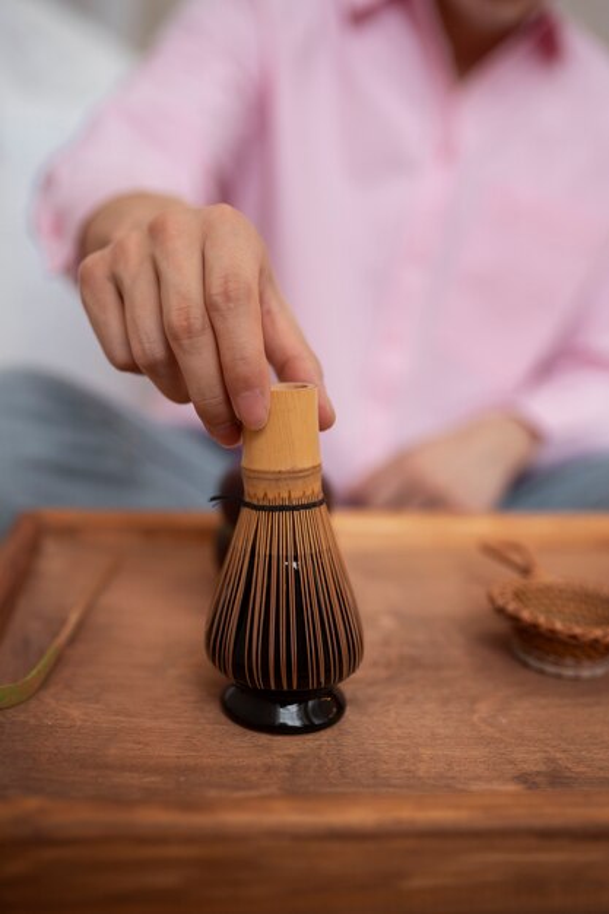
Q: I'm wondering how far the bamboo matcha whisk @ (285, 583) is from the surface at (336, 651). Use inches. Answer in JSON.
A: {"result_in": 1.2}
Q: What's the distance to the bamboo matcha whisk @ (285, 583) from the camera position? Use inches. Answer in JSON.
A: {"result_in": 19.1}
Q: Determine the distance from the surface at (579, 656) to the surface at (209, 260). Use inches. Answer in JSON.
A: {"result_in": 8.3}
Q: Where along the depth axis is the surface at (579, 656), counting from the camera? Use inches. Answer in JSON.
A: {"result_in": 21.5}
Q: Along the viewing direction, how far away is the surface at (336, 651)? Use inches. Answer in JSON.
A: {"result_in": 19.4}
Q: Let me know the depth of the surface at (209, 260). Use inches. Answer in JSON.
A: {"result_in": 19.8}
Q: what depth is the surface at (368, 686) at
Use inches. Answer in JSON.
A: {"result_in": 21.3}
